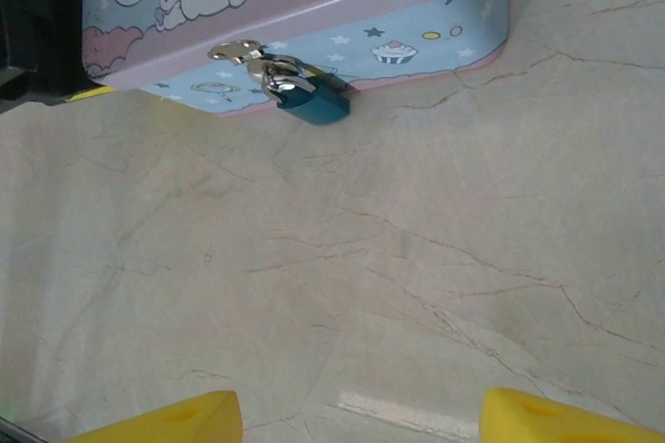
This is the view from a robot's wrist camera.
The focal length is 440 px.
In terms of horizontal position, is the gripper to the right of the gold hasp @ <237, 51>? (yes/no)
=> yes
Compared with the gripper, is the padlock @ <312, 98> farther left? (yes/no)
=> yes
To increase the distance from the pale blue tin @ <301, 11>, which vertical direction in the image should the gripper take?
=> down
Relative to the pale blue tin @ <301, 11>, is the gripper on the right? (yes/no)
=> yes
